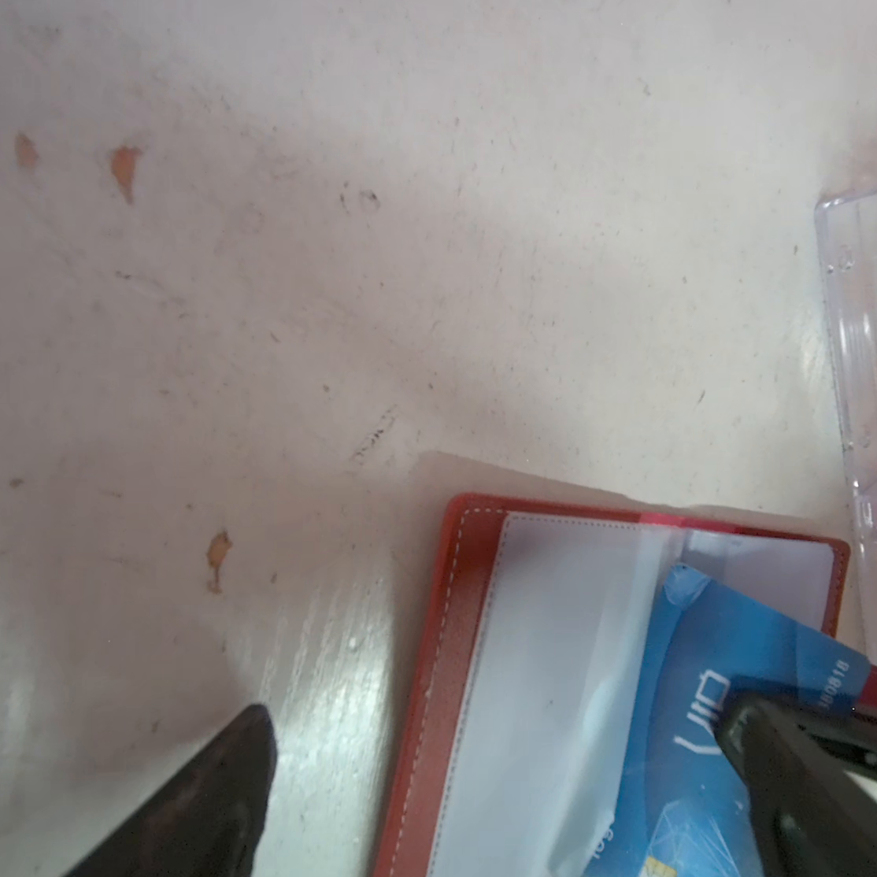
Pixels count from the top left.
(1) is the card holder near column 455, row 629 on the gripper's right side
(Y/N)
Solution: N
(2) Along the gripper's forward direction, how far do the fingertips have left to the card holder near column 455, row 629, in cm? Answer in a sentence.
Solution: The forward offset of the card holder near column 455, row 629 from the gripper's fingertips along the tool axis is 2.5 cm.
